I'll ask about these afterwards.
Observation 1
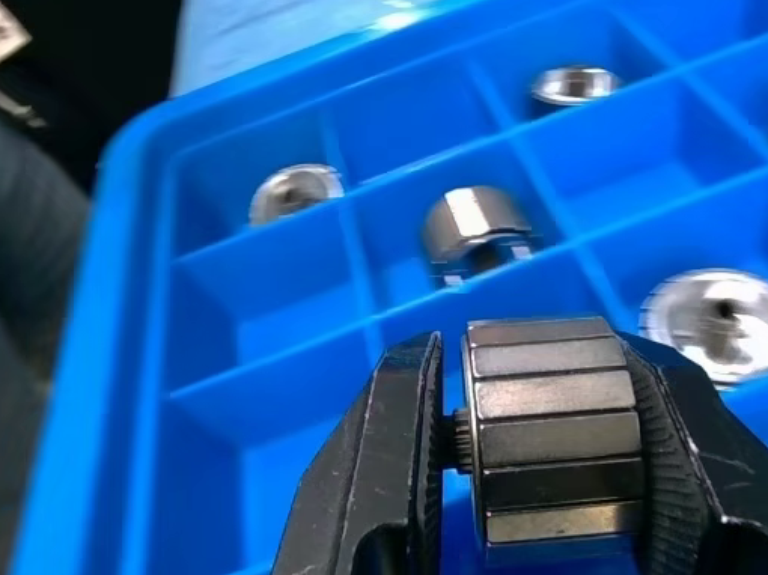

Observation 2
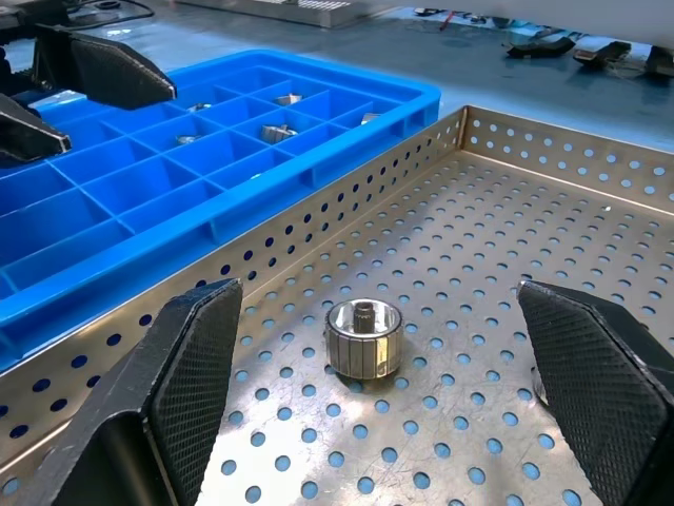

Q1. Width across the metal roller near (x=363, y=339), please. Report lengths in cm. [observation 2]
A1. Roughly 3.4 cm.

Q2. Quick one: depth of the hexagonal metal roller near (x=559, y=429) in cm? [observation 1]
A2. Roughly 7.9 cm.

